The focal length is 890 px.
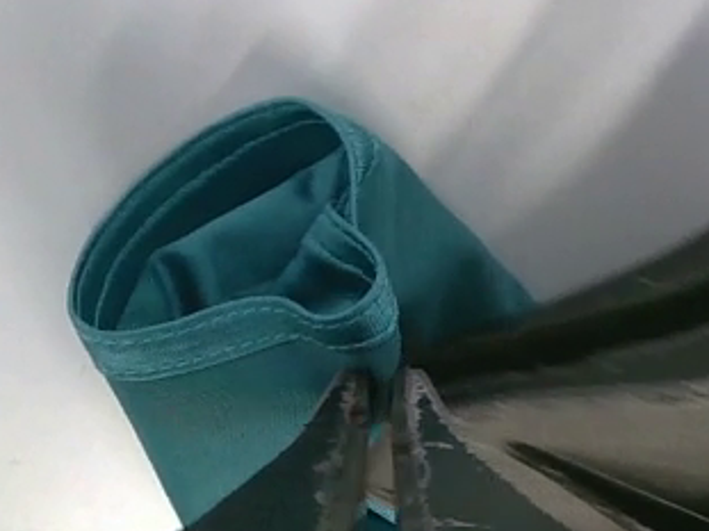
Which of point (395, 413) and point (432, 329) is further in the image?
point (432, 329)

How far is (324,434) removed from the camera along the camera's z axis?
0.367ft

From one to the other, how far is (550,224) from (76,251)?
9.8cm

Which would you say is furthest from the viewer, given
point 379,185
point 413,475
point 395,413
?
point 379,185

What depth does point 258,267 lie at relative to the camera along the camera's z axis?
0.153 metres

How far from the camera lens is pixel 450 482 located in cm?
9.4

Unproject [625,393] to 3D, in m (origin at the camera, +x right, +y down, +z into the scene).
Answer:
(0.043, 0.020, 0.137)

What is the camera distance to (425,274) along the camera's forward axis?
0.553ft

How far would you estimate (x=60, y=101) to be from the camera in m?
0.159

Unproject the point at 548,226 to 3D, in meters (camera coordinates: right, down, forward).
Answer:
(0.042, -0.008, 0.190)

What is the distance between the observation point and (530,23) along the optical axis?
0.177 m

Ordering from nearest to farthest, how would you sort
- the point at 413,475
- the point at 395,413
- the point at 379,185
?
the point at 413,475, the point at 395,413, the point at 379,185

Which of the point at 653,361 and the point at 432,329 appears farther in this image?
the point at 432,329

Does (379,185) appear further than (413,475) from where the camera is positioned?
Yes

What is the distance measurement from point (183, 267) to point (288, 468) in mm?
62

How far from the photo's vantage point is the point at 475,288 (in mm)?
178

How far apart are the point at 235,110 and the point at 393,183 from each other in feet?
0.108

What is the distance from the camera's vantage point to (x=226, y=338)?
0.142 m

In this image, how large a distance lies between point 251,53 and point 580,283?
0.087 meters

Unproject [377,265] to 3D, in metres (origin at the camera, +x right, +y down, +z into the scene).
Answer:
(0.003, 0.000, 0.143)

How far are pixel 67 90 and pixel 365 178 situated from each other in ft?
0.184

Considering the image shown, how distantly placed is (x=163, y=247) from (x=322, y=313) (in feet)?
0.104

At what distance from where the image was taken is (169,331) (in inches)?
5.59
